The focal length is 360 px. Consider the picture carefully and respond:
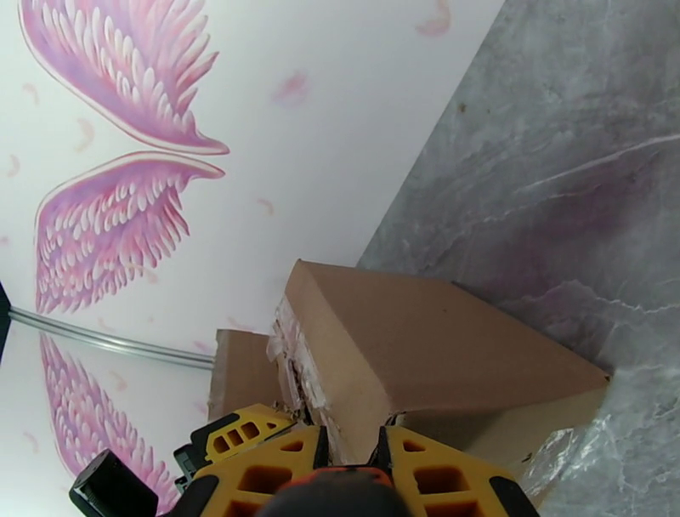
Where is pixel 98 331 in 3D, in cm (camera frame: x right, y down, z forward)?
(-69.6, 19.3, 77.8)

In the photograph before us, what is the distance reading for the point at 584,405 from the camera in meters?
0.157

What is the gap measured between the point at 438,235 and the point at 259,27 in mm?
336

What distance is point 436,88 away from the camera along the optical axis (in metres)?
0.422

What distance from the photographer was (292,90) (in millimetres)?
417

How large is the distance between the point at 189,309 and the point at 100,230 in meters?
0.276

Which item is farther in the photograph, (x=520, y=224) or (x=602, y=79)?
(x=520, y=224)

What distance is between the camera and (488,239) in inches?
13.07

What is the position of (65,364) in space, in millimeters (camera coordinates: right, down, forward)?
(-785, 284, 693)

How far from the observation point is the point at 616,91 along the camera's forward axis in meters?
0.188

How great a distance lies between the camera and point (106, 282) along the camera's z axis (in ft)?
2.128

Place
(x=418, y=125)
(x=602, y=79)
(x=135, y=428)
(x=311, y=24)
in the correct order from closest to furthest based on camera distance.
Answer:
(x=602, y=79), (x=311, y=24), (x=418, y=125), (x=135, y=428)

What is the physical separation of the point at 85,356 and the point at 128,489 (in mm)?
785

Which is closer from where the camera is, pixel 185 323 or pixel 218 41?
pixel 218 41

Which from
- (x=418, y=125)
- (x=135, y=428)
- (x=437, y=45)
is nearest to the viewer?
(x=437, y=45)

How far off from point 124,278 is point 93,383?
35.5 centimetres

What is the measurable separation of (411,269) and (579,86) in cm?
31.1

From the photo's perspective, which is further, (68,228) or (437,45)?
(68,228)

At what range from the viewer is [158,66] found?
0.361 meters

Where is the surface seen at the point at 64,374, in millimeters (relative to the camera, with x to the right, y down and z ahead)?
(-778, 308, 675)

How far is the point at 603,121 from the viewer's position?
203mm

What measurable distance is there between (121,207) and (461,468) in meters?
0.634

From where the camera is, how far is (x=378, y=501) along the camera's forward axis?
48 mm
